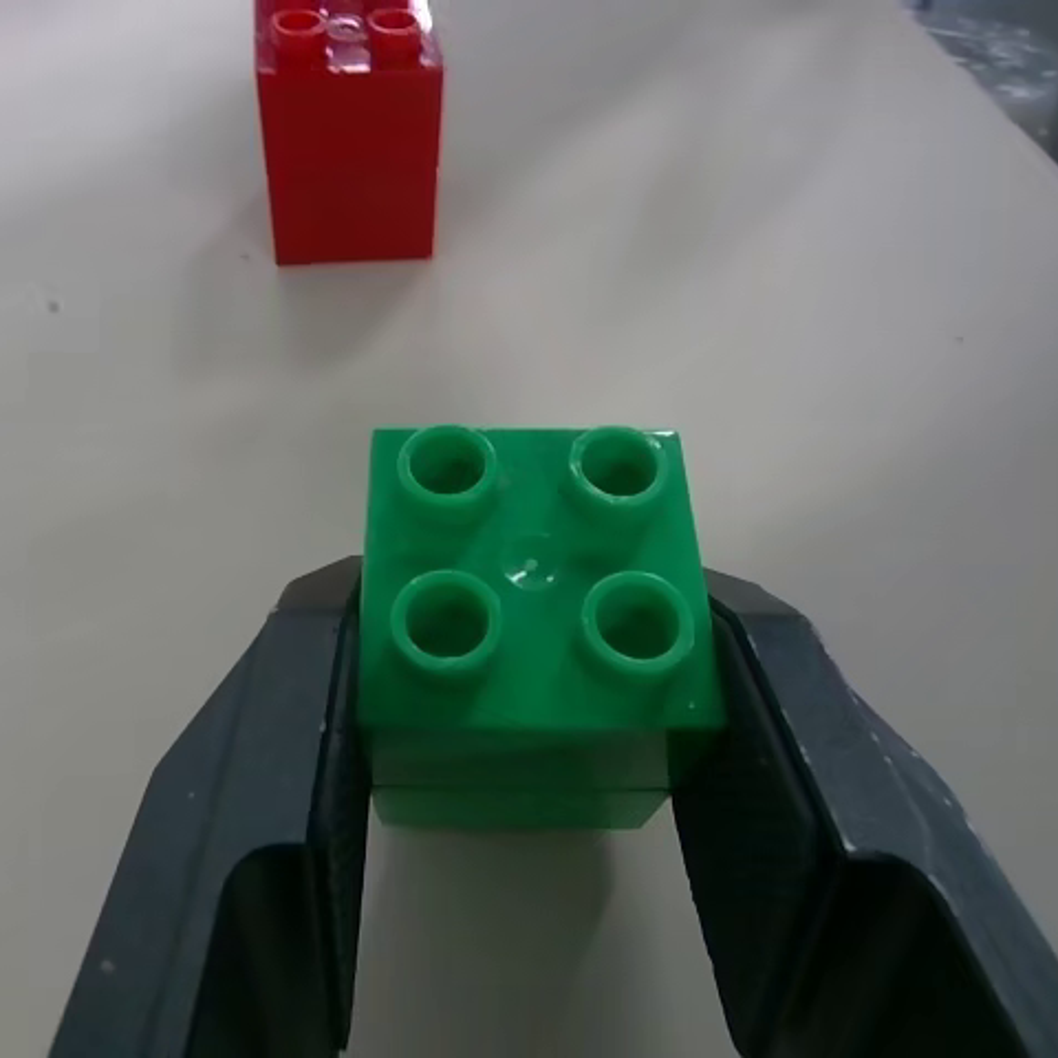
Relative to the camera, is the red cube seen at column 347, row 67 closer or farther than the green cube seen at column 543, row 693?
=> farther
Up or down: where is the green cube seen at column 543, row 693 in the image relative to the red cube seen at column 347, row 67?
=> down
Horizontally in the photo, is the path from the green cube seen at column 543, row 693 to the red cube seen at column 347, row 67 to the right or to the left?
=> left
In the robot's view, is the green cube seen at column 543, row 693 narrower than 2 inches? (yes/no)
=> yes
